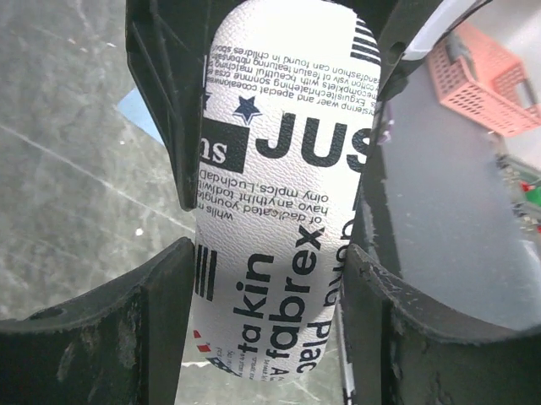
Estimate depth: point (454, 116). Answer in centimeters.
78.1 cm
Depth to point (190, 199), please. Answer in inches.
6.1 in
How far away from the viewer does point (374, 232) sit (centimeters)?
50.3 cm
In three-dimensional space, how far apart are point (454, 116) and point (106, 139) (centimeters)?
71.1 cm
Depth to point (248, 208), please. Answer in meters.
0.126 m
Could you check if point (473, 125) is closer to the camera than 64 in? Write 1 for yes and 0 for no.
1
